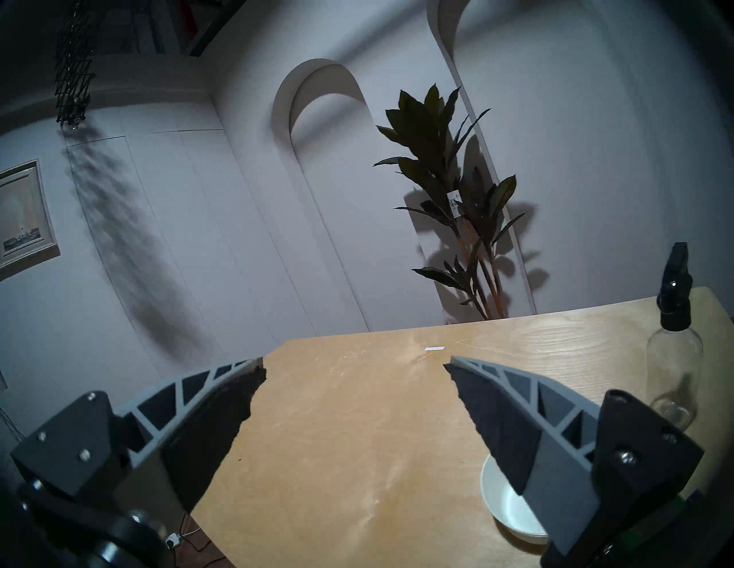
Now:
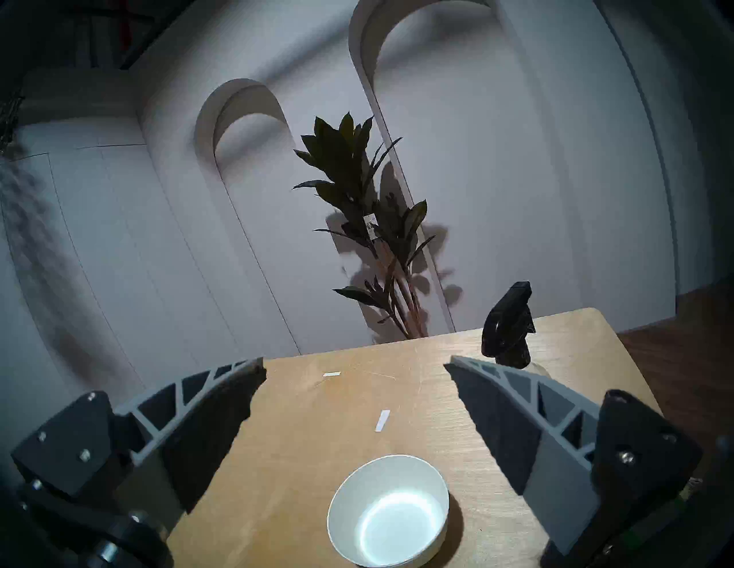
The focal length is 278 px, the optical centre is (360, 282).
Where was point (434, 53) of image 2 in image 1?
[515, 25]
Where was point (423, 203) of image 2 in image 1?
[512, 178]
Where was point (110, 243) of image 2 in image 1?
[194, 223]
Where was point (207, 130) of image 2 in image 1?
[283, 112]
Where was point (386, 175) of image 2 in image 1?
[471, 150]
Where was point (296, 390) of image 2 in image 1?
[397, 362]
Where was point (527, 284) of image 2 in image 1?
[685, 245]
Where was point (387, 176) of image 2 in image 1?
[471, 151]
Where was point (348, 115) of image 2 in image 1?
[434, 87]
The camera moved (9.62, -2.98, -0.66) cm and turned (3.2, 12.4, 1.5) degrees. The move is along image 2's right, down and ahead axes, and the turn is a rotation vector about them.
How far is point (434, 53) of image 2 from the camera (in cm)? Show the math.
Match in image 1: (515, 25)
Lens distortion: too large to triangulate
Depth ≈ 135.0 cm
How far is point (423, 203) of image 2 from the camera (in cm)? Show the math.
Match in image 1: (512, 178)
Lens distortion: too large to triangulate
Depth ≈ 138.2 cm
